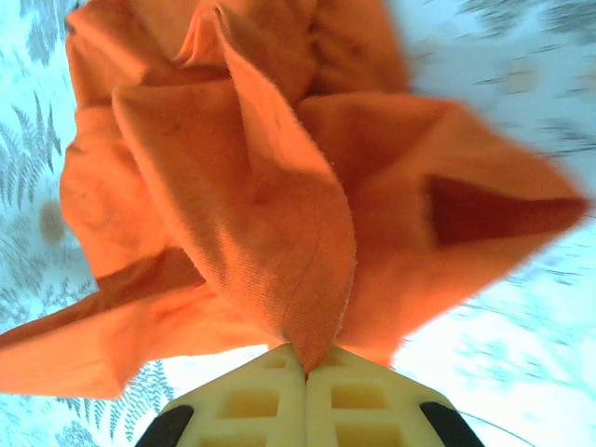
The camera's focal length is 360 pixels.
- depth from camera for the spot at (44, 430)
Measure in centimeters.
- 34.2 centimeters
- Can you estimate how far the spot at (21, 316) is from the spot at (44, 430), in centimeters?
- 11.1 centimeters
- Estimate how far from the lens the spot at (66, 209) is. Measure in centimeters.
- 24.6 centimeters
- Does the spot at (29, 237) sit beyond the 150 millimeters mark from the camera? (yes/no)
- Yes
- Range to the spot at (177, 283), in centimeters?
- 21.8 centimeters
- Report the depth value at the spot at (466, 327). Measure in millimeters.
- 167 millimeters
